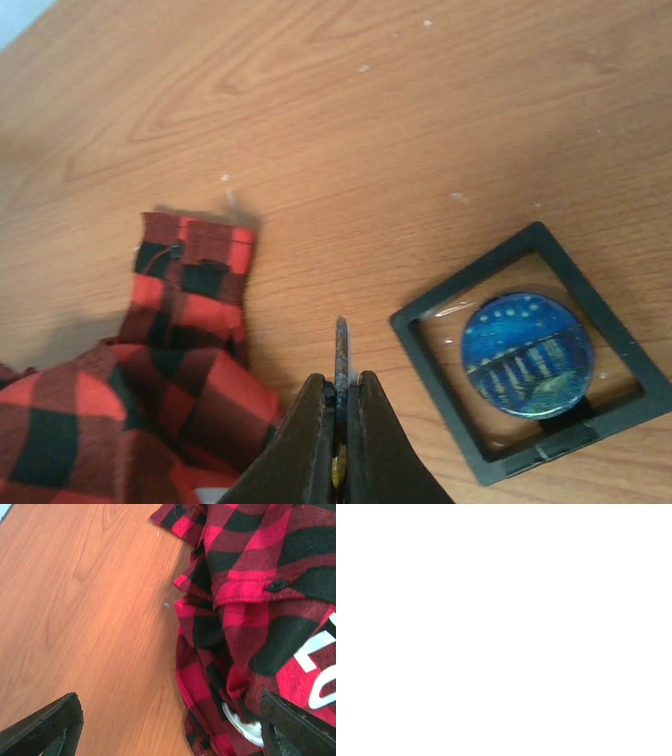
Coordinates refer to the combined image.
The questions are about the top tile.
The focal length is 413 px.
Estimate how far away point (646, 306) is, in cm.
13.2
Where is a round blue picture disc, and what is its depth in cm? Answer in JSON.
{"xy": [525, 355], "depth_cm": 14.2}
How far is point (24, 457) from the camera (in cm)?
21.7
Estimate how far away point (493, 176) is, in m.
0.163
